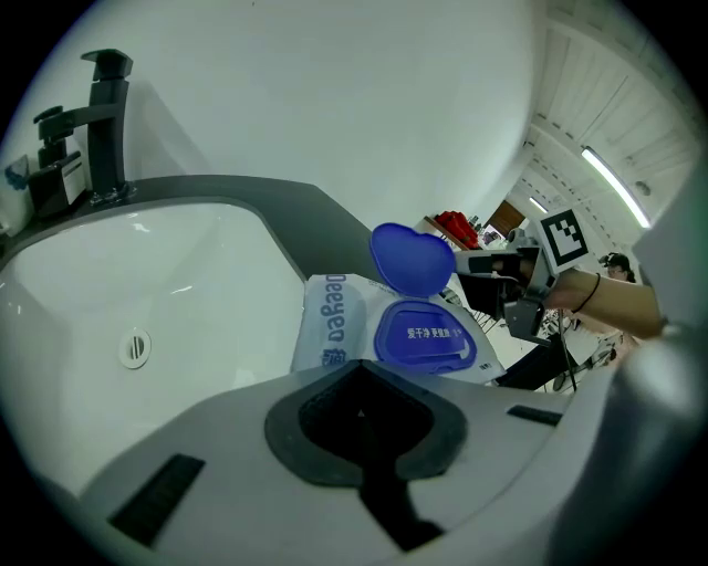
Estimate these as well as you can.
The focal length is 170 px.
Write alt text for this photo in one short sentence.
Fisheye view of a white sink with a black tap, next to an open packet with a blue lid and a person's arm by a gripper device.
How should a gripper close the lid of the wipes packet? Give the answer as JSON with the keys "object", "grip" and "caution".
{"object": "wipes packet with a flip lid", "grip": "push the raised lid down over the opening until it shuts", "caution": "press gently, because the packet is soft and may slide or get squashed"}
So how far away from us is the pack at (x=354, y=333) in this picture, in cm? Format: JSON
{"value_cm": 11.7}
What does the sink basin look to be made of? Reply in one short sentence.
It looks like glossy white ceramic.
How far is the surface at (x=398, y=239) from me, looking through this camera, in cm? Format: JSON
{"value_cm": 16.9}
